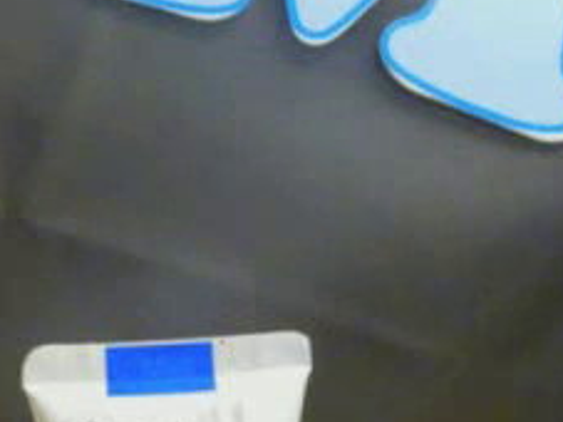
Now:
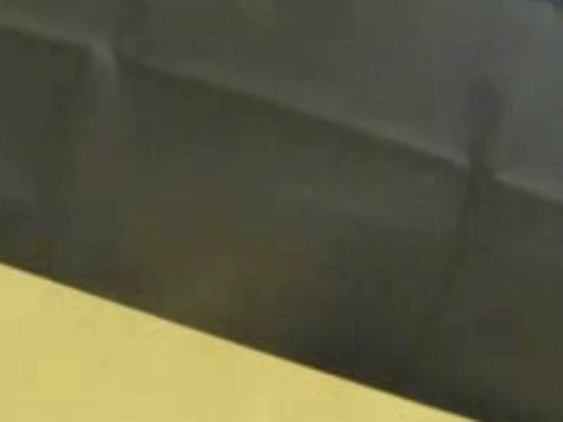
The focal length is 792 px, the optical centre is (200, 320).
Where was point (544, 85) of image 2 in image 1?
[97, 106]
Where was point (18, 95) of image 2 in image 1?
out of view
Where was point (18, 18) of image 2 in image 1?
out of view
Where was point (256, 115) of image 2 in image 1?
out of view
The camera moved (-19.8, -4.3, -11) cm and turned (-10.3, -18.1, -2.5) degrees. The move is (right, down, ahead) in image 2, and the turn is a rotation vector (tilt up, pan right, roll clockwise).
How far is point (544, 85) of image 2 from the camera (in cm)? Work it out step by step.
Same point in image 1: (97, 106)
Lens distortion: too large to triangulate
Depth ≈ 63.0 cm
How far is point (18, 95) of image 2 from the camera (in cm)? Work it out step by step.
Same point in image 1: out of view, so can't triangulate
Depth ≈ 69.2 cm
